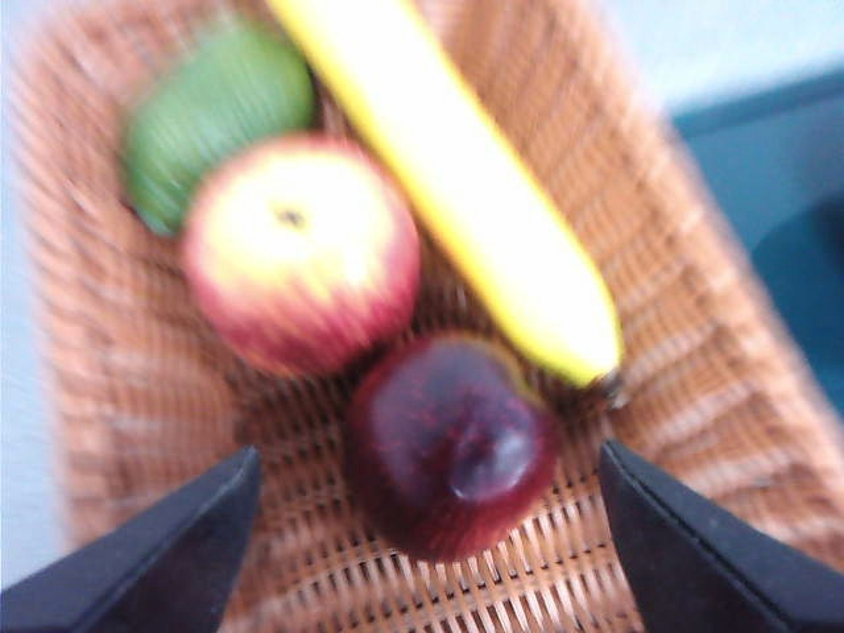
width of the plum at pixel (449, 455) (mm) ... 55
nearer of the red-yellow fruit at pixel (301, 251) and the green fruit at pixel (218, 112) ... red-yellow fruit
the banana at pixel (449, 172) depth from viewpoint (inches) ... 8
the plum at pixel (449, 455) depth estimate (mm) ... 149
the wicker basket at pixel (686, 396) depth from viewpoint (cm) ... 18
